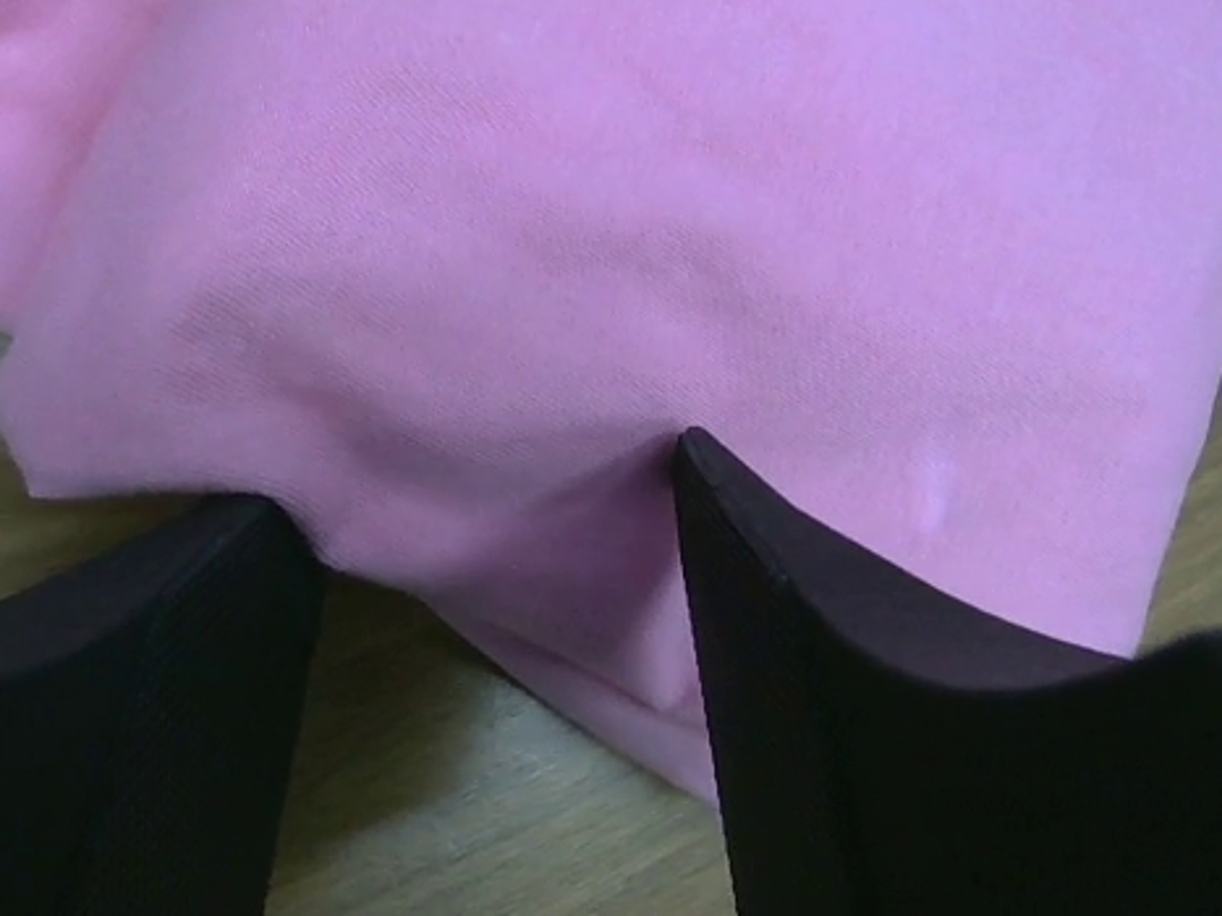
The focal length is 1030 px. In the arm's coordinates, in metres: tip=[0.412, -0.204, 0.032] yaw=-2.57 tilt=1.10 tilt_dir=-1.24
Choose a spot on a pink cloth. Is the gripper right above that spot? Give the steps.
Pink cloth: at (427, 92)
Going straight down, the gripper lands at: (499, 450)
Offset right in the image ≈ -0.017 m
Offset up in the image ≈ 0.046 m
Image right, in the arm's axes = (cos(yaw), sin(yaw)) = (cos(-2.57), sin(-2.57)) = (-0.841, -0.541)
Image up, in the arm's axes = (-sin(yaw), cos(yaw)) = (0.541, -0.841)
Move = offset right × image right + offset up × image up = -0.017 × (-0.841, -0.541) + 0.046 × (0.541, -0.841) = (0.039, -0.029) m
New position = tip + move = (0.412, -0.204) + (0.039, -0.029) = (0.451, -0.233) m
Length of the move = √(0.039² + (-0.029)²) = 0.049 m
Lined up (within 0.02 m)? 0.049 ≥ 0.02, so no
